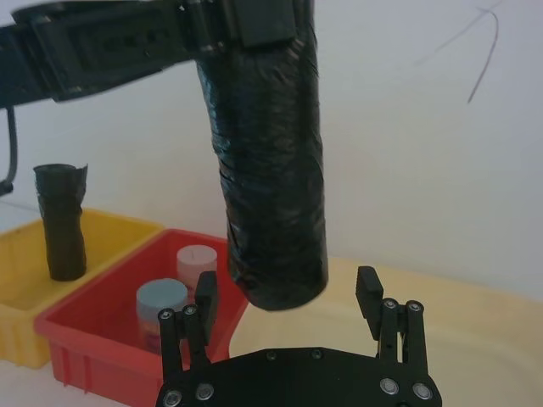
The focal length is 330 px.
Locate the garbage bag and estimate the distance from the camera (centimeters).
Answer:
(269, 170), 12.6 centimeters

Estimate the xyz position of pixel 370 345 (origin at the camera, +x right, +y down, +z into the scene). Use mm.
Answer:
(118, 172, 401)

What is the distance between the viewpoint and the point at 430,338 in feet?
1.364

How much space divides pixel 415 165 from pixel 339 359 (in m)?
0.400

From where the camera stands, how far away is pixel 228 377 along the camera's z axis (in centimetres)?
9.1

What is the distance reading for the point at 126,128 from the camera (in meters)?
0.546

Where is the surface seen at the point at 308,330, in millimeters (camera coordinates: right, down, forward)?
(44, 158, 416)

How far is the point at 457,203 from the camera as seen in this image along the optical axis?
446 mm

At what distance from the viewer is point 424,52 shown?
0.389 metres

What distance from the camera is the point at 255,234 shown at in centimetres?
13.8

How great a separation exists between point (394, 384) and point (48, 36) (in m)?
0.147

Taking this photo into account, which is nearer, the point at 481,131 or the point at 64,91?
the point at 64,91

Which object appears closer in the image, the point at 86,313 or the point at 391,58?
the point at 86,313

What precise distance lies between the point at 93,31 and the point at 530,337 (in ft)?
1.731

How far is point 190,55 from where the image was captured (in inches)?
4.69

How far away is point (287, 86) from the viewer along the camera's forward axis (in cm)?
13.4

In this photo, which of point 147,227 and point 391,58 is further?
point 147,227

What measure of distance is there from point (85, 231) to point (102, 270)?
189mm
